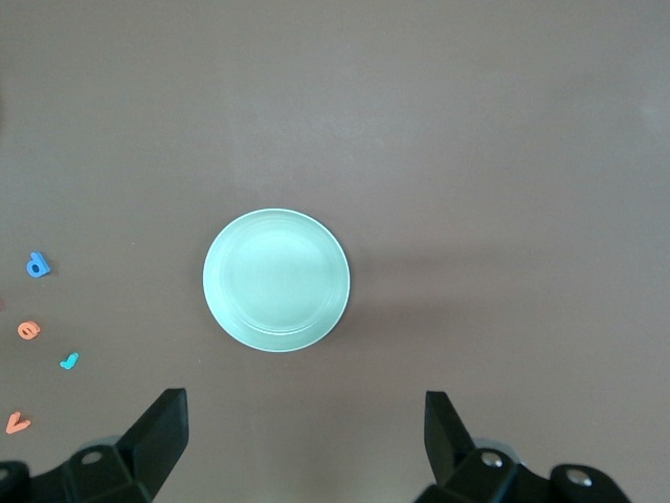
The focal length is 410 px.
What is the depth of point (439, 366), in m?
0.583
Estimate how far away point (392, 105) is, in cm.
53.0
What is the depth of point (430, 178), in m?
0.543
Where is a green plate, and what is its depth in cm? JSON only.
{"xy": [277, 279], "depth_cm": 56.6}
